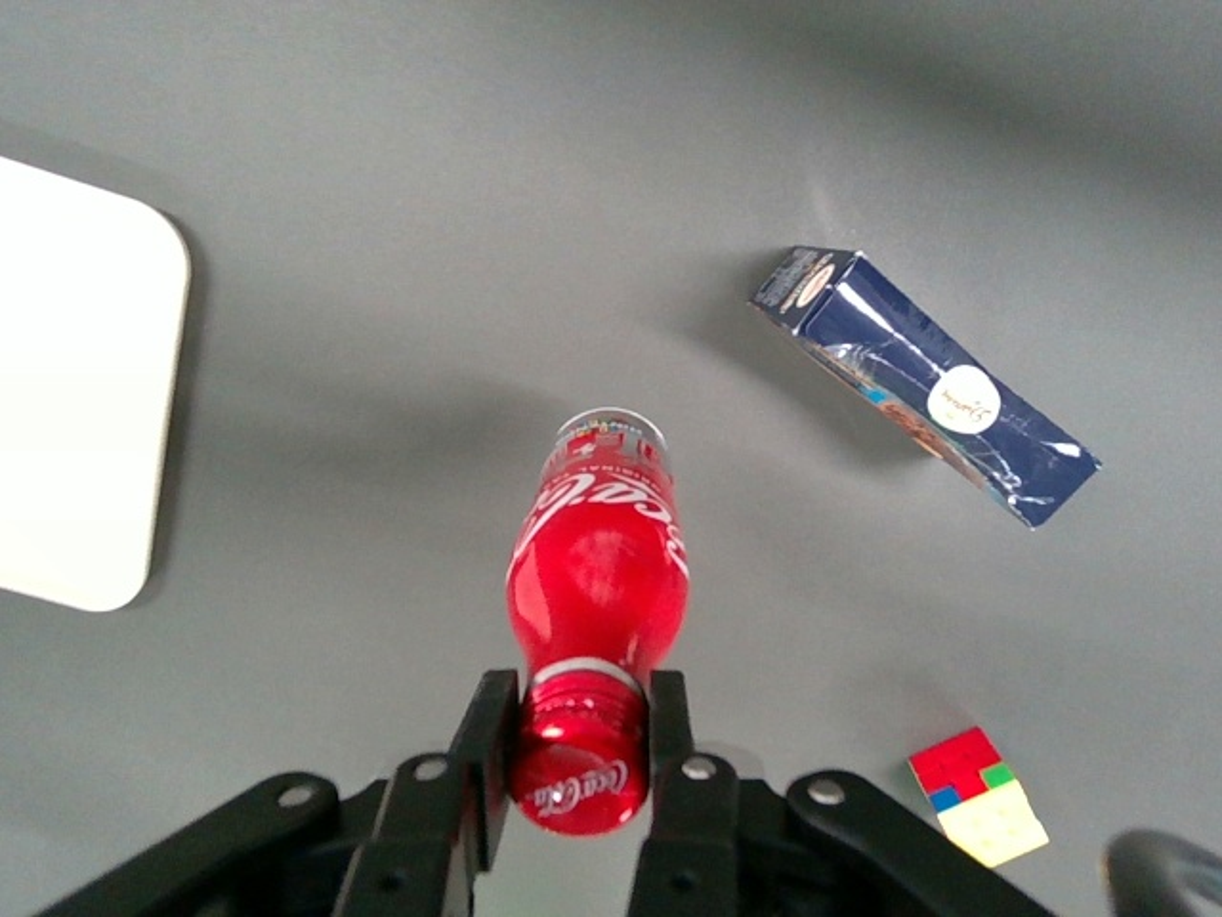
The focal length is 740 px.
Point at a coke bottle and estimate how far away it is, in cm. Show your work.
Location: (596, 583)
Opposite edges: (510, 621), (680, 621)
Apparent span = 680 - 510 = 170 px
Real span: about 4.3 cm
Depth = focal length * real span / apparent span = 740 * 4.3 / 170 = 18.7 cm
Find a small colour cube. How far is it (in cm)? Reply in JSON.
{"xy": [982, 807], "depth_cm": 47.0}
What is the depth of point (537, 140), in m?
0.41
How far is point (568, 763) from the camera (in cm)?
13.2
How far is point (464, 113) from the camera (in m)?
0.40
